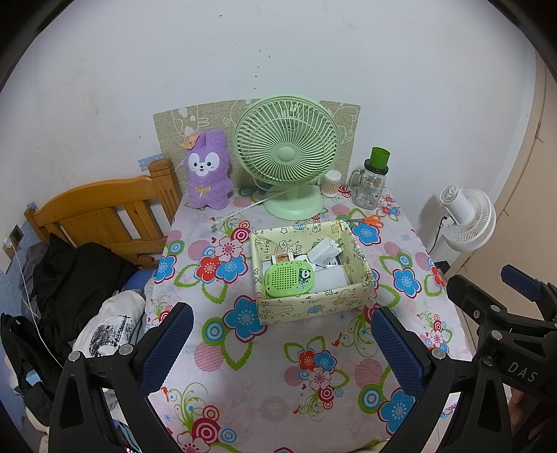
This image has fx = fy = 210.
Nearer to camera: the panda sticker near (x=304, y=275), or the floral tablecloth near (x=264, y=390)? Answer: the floral tablecloth
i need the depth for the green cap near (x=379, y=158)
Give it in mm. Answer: 496 millimeters
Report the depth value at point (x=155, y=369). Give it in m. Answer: 0.066 meters
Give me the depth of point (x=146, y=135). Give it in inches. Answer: 19.3 inches
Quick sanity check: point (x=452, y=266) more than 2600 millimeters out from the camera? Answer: no
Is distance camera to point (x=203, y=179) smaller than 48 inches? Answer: yes
